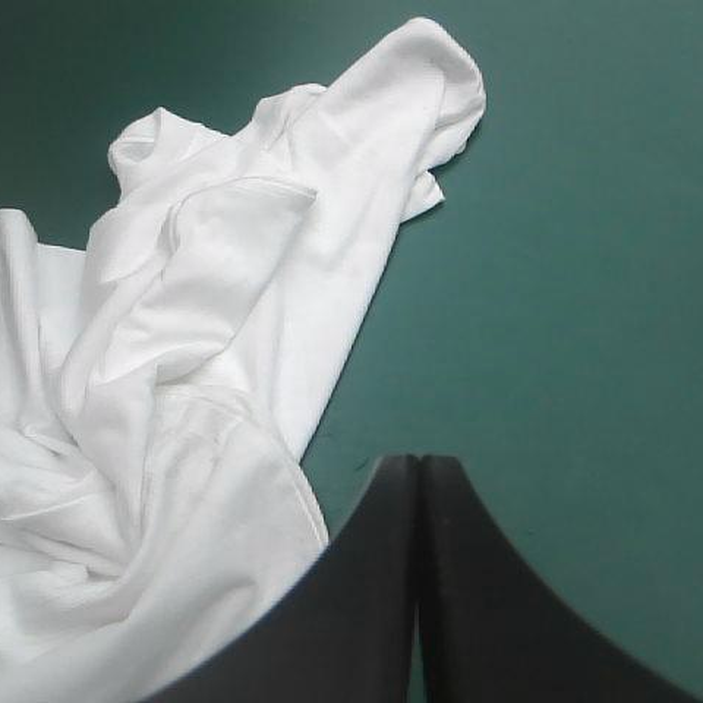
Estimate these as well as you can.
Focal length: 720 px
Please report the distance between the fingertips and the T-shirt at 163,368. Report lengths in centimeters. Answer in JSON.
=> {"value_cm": 27.2}
